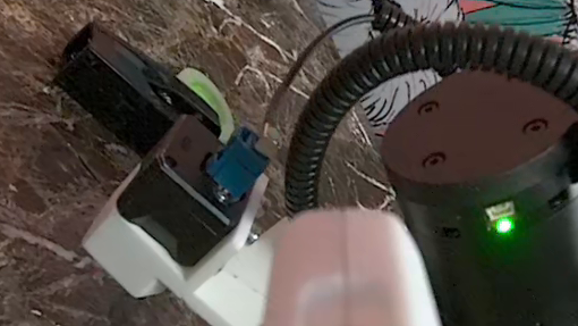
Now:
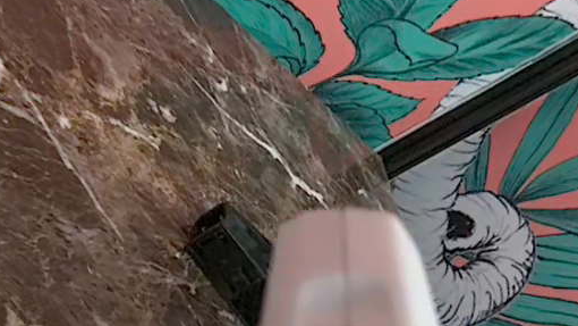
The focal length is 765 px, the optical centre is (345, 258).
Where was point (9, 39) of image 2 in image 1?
out of view
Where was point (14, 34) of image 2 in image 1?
out of view
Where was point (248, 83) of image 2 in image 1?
out of view
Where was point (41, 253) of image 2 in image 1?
out of view
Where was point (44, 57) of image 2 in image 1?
out of view
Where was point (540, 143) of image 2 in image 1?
out of view
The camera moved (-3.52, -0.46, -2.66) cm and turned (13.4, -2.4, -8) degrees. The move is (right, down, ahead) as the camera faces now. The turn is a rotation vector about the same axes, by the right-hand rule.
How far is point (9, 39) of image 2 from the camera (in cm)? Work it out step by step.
In image 1: out of view, so can't triangulate
Estimated depth ≈ 37.6 cm
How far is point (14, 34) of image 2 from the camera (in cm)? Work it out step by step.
In image 1: out of view, so can't triangulate
Estimated depth ≈ 38.3 cm
